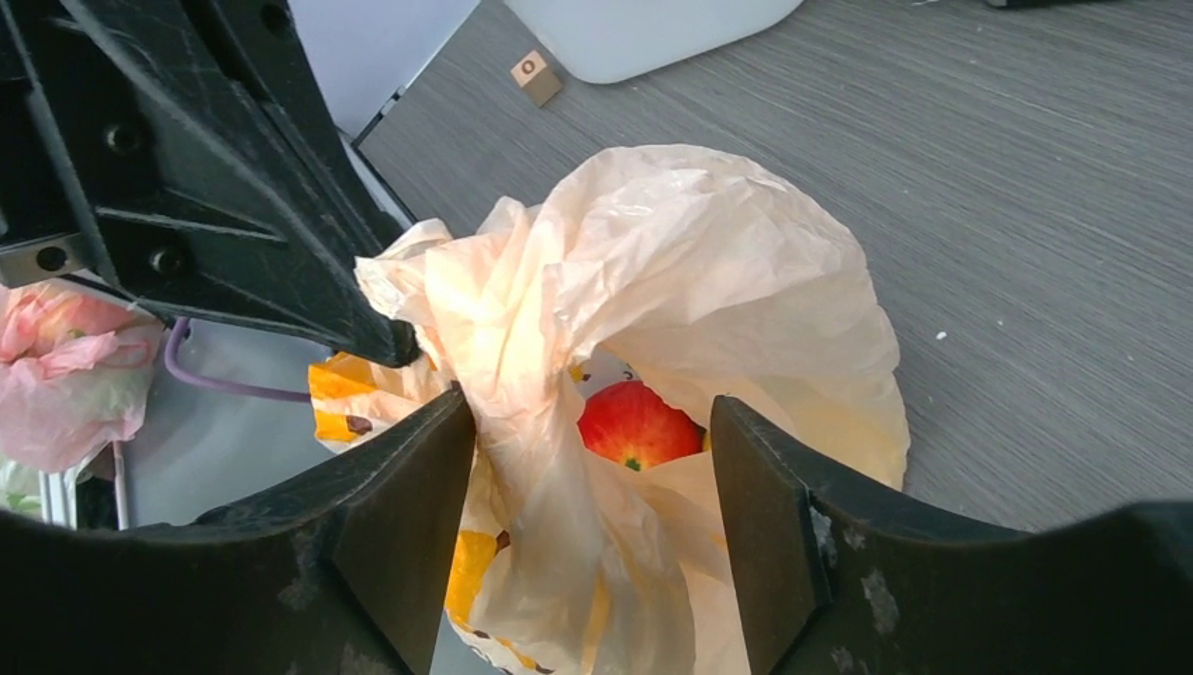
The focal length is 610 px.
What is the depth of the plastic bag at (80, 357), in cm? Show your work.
True span ≈ 18.8 cm
Edge pixels: (80, 293), (80, 461)
Apparent span = 461 − 293 = 168 px
Distance = focal length × true span / apparent span = 610 × 18.8 / 168 = 68.3 cm
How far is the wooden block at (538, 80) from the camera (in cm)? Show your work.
True span ≈ 4.0 cm
Edge pixels: (522, 61), (552, 96)
Apparent span = √((552 − 522)² + (96 − 61)²) = 46 px
Distance = focal length × true span / apparent span = 610 × 4.0 / 46 = 53.0 cm
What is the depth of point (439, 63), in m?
0.657
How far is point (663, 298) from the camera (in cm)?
14.1
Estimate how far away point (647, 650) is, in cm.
15.3
